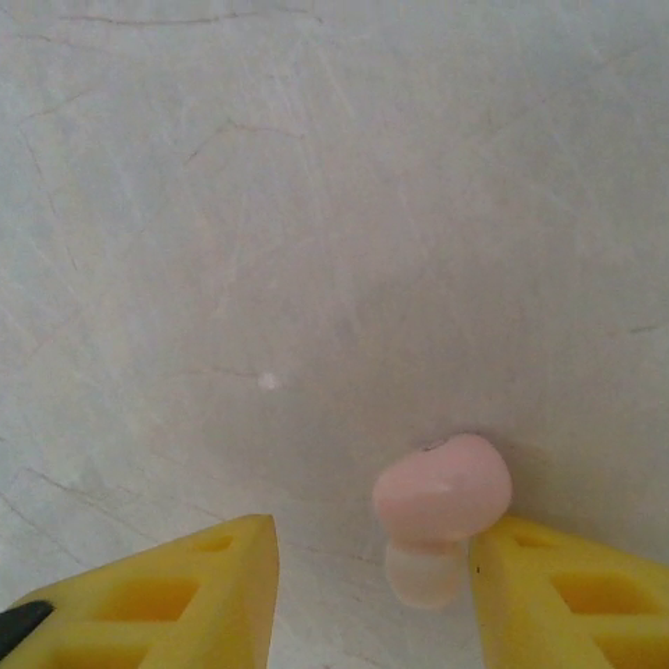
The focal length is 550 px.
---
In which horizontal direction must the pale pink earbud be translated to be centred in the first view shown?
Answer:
left
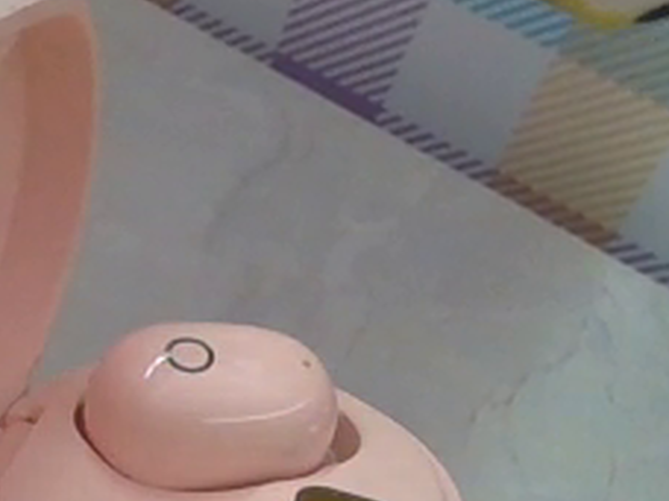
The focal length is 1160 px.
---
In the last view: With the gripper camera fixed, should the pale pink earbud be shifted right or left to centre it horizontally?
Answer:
right
